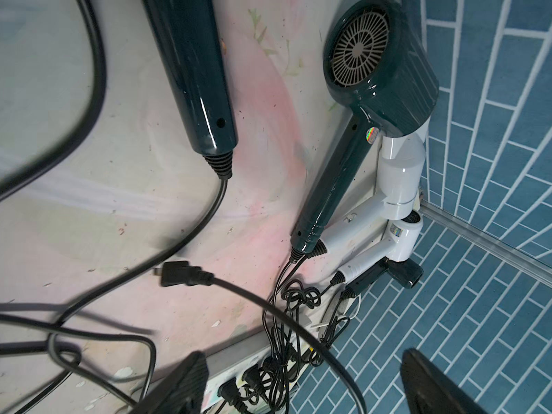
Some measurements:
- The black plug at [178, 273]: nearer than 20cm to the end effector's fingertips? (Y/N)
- Y.
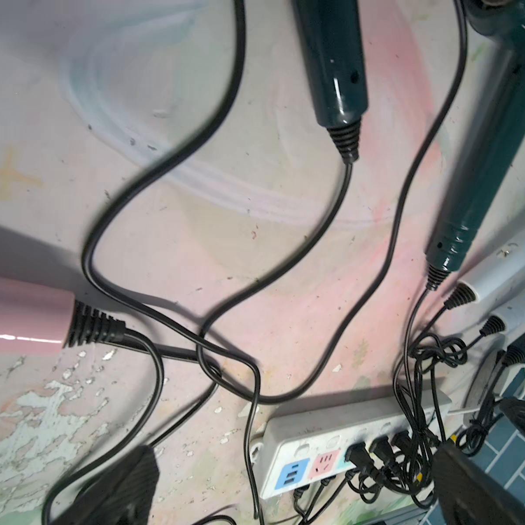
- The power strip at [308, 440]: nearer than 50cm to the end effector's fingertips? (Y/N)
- Y.
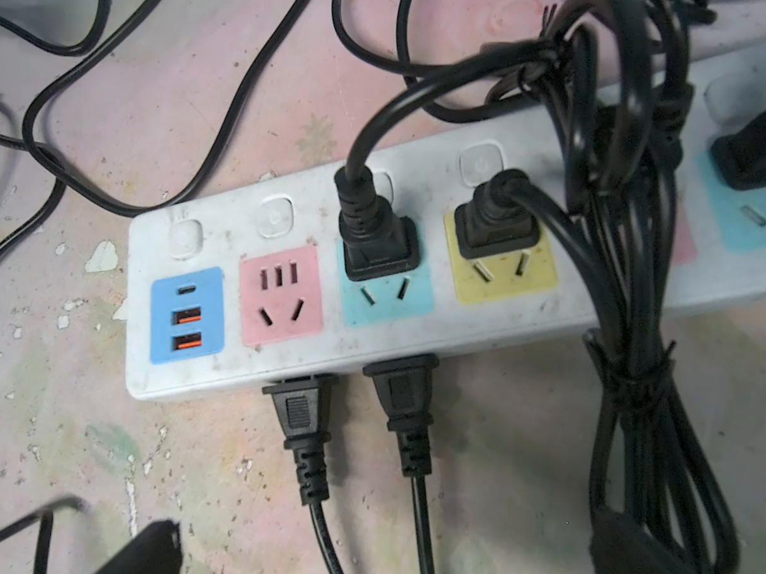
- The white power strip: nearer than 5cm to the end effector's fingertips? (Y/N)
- N.
